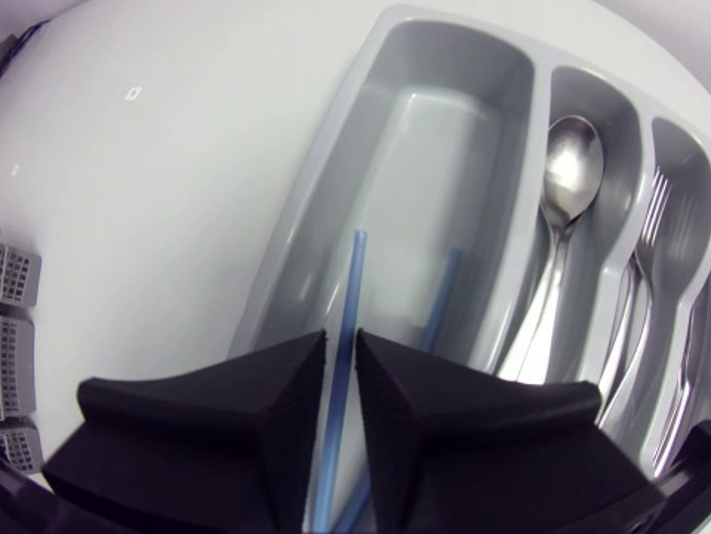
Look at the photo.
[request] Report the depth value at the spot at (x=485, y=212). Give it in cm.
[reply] I'd say 16.3 centimeters.
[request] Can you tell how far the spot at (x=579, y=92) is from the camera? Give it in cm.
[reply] I'd say 13.2 centimeters.
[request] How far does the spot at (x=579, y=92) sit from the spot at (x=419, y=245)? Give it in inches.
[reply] Roughly 4.9 inches in a straight line.
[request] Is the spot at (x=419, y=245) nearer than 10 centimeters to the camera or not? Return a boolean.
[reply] False
